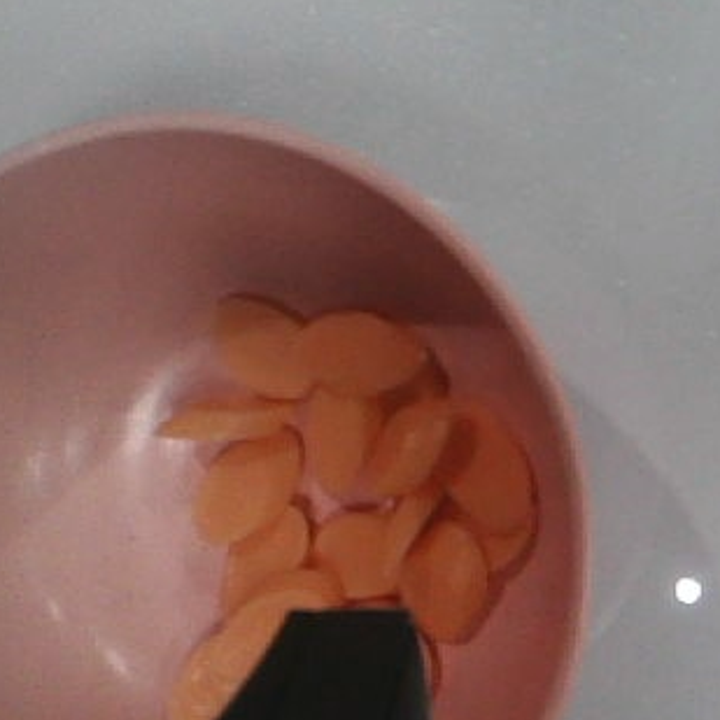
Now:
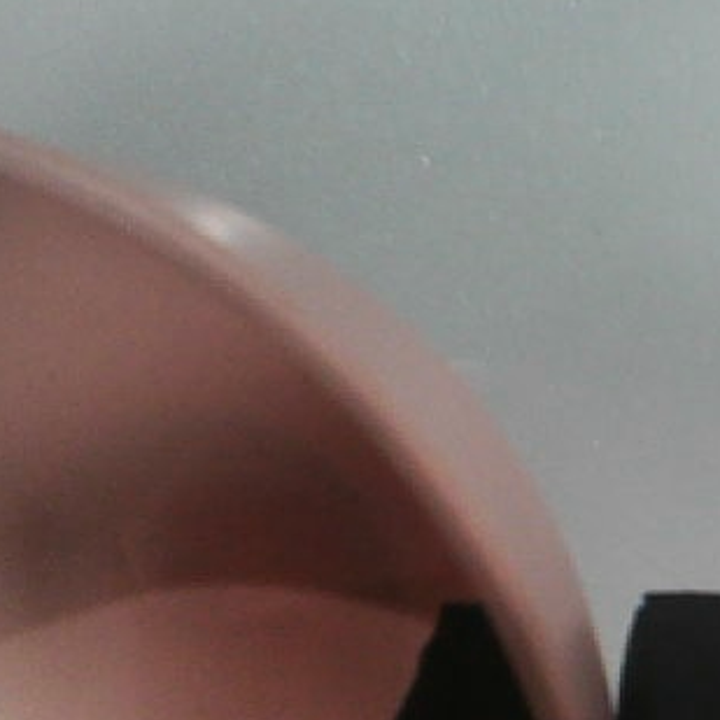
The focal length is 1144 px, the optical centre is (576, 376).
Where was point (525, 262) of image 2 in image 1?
[496, 18]
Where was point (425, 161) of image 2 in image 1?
out of view
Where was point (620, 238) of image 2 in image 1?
out of view
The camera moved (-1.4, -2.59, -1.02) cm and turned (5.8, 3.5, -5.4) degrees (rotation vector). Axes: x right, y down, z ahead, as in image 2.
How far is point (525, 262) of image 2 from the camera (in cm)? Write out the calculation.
Same point in image 1: (496, 18)
Lens distortion: small
Without the rotation = (496, 18) rotated by (-5.8, -3.5, 5.4) degrees = (457, 131)
Parallax in y = 131 - 262 = -131 px
Pixels from centre = 131 - 376 = -245 px
Depth = (focal length * move down - pixels from centre * move ahead) / parallax = (1144 * (-2.59) - (-245) * (-1.02)) / (-131) = (-2962.96 - 249.9) / (-131) = -3212.86 / (-131) = 24.5 cm
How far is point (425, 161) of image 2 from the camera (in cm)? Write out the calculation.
Same point in image 1: out of view, so can't triangulate
Depth by eye: about 25.5 cm
